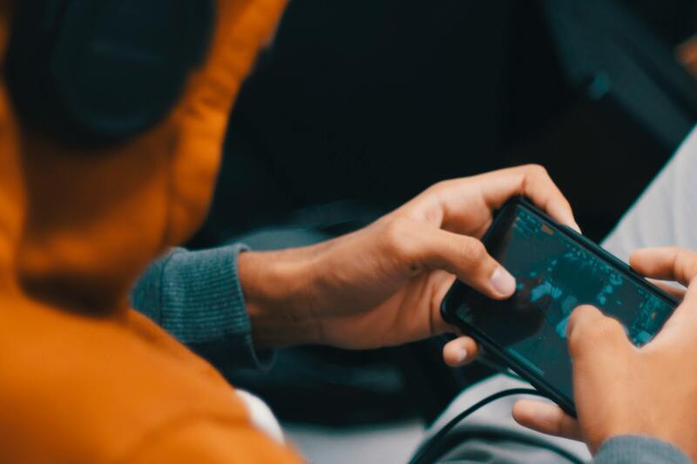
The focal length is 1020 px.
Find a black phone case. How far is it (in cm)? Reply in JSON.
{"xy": [497, 348], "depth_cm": 56.9}
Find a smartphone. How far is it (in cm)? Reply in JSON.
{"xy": [551, 298], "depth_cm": 56.7}
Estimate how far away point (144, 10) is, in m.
0.363
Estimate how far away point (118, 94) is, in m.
0.366
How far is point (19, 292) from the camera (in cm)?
37.3
